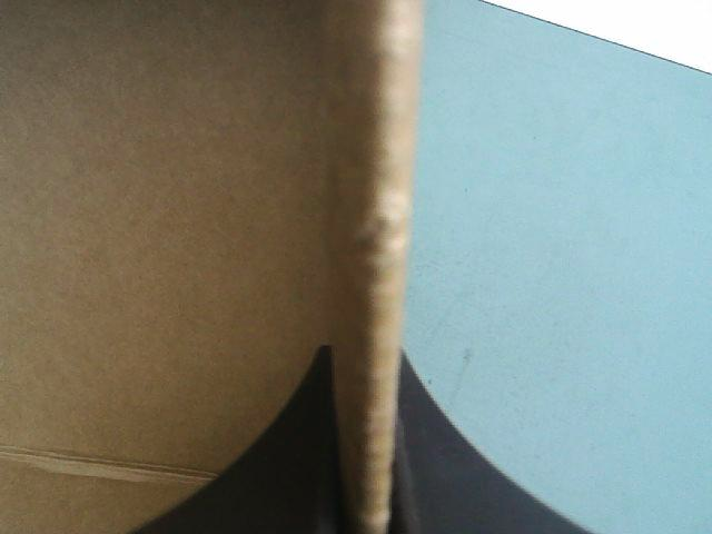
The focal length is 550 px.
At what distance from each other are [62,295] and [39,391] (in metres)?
0.034

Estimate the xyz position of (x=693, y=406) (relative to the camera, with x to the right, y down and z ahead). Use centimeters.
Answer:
(26.6, 13.0, 43.6)

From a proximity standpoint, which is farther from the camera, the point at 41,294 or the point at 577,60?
the point at 577,60

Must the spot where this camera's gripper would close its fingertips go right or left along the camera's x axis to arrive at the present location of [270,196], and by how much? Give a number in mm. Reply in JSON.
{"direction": "left", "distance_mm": 25}

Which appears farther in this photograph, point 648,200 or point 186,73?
point 648,200

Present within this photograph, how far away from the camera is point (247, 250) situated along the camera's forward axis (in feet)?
0.528

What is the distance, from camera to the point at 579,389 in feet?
1.427

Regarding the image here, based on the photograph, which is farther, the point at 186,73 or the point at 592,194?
the point at 592,194

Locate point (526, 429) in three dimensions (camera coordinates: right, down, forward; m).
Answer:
(0.131, 0.144, 0.421)

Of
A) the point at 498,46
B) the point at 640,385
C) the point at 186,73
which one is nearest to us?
the point at 186,73

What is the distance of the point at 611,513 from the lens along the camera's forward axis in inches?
15.90

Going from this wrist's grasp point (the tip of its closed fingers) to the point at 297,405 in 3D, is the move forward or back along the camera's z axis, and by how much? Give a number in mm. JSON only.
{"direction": "back", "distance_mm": 31}

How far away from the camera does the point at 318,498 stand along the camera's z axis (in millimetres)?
66

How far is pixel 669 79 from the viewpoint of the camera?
552mm

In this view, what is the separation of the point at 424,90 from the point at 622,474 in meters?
0.364

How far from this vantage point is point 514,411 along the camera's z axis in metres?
0.426

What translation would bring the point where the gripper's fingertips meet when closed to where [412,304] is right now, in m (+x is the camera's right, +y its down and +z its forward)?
(0.046, 0.020, 0.328)

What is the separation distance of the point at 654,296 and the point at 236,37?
439 mm

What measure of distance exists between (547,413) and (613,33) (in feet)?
1.279

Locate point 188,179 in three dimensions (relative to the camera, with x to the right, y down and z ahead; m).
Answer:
(-0.048, -0.018, 0.158)

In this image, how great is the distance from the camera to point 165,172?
158mm

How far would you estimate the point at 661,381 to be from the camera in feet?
1.450

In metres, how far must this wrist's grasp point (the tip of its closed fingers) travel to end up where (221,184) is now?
0.072

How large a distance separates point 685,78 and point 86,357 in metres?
0.596

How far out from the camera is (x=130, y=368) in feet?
0.563

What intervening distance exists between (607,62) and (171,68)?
0.521 metres

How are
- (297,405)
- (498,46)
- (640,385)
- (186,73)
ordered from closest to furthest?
(297,405), (186,73), (640,385), (498,46)
